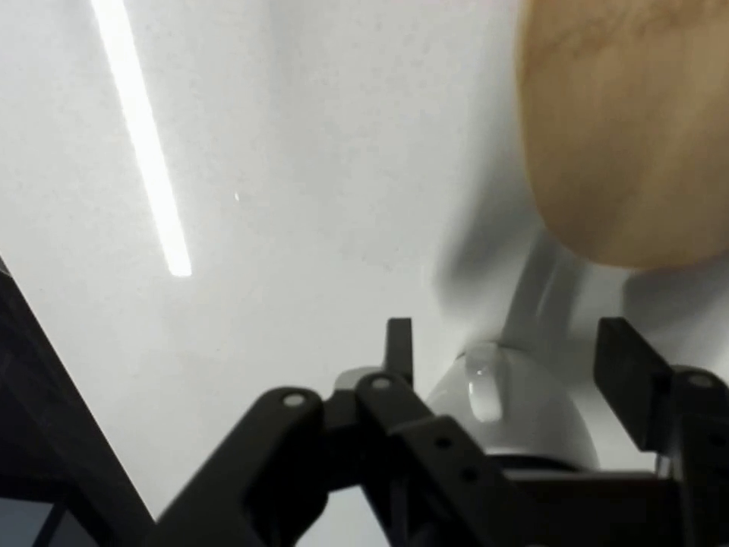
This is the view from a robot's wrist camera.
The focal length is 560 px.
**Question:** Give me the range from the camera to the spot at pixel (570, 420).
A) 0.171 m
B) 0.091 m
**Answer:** A

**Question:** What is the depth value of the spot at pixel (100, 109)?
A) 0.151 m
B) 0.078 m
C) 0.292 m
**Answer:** A

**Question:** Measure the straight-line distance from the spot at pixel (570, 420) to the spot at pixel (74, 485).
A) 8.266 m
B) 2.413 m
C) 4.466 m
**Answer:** B

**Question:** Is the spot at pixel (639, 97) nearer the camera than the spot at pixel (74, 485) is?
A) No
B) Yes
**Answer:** B

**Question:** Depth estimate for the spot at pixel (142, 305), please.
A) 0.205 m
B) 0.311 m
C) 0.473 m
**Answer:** A

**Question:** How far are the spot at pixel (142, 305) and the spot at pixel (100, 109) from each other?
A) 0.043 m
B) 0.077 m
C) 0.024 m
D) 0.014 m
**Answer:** B

